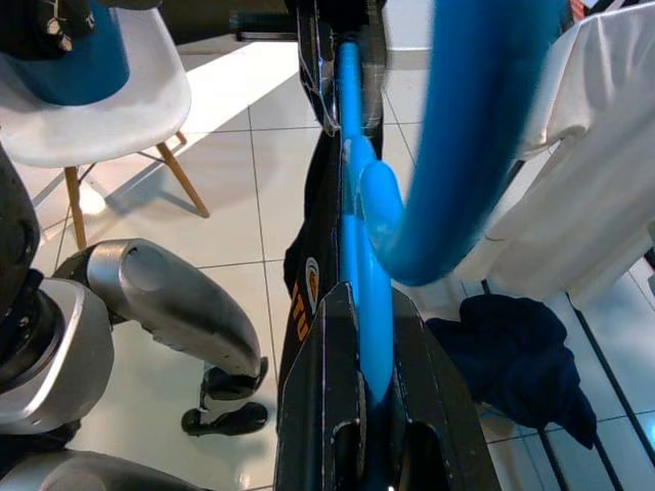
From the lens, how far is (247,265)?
1.149 m

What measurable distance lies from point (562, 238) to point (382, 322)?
2.280 ft

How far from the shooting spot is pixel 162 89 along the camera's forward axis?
98.4cm

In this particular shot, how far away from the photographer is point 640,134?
505mm

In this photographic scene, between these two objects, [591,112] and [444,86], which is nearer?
[444,86]

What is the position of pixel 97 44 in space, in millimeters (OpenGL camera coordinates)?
(-473, 398, -861)

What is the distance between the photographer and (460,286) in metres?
0.978

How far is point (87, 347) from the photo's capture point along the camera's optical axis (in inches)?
14.29

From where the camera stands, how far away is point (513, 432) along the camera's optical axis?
34.77 inches

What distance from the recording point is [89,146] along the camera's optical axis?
2.909ft

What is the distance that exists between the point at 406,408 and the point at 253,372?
63.9cm

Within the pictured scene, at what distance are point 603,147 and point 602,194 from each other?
68 millimetres

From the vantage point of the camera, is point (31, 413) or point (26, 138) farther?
point (26, 138)

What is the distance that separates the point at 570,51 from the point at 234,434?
91.2 cm

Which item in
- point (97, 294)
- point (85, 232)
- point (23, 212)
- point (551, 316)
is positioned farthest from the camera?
point (85, 232)

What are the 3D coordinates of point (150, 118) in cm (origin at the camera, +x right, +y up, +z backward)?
(-39.9, 27.0, -94.6)

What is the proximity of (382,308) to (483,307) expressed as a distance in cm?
89.2

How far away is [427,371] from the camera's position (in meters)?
0.069

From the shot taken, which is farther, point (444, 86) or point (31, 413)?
point (31, 413)

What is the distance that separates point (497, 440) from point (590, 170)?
60.2cm

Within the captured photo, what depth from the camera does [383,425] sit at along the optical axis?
6.7cm

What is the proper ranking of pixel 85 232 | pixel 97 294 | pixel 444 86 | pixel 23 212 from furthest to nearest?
pixel 85 232
pixel 97 294
pixel 23 212
pixel 444 86

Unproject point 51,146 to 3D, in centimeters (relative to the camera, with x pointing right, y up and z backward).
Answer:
(-57.7, 18.9, -87.3)
